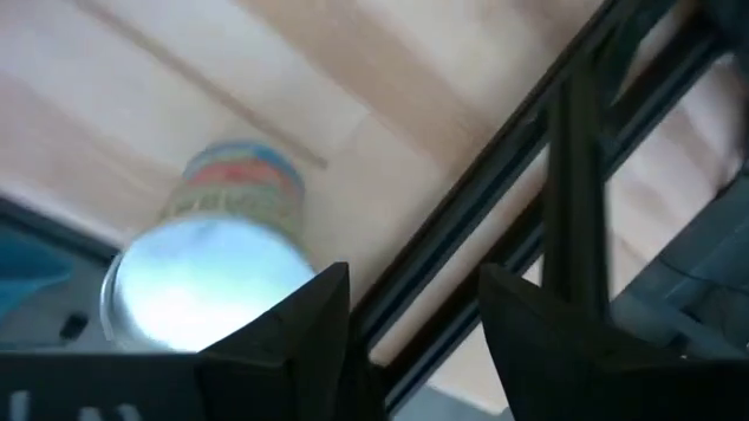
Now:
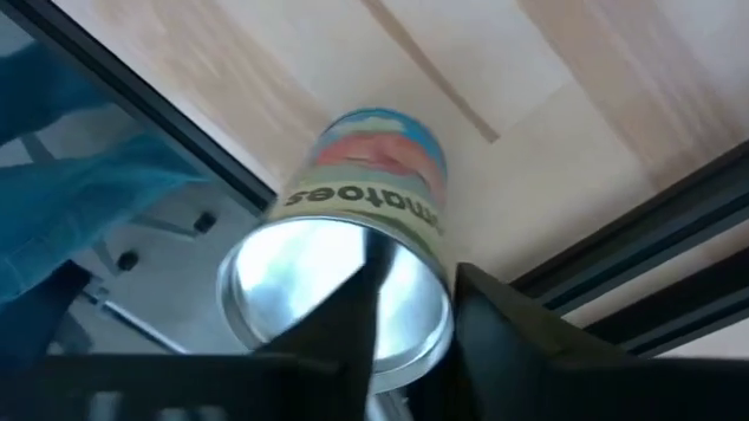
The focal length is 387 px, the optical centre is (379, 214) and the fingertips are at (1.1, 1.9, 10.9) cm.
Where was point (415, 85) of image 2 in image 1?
[244, 132]
